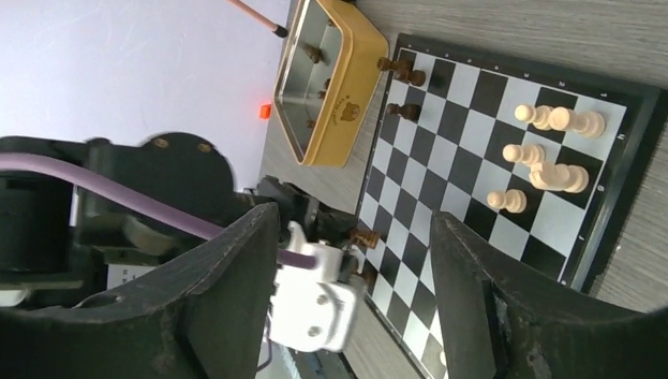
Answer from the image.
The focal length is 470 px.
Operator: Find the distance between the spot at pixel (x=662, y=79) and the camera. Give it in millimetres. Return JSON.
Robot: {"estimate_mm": 246}
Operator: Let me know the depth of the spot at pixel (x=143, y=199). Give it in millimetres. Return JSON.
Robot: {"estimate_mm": 220}
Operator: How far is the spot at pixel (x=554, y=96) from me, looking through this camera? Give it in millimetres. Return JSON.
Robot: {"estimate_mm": 292}
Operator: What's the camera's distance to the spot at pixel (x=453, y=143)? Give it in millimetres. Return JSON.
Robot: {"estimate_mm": 385}
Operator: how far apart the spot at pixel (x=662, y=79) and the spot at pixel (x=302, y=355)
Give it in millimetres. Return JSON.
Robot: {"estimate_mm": 581}
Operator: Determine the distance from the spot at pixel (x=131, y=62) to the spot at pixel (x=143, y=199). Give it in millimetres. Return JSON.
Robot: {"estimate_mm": 736}
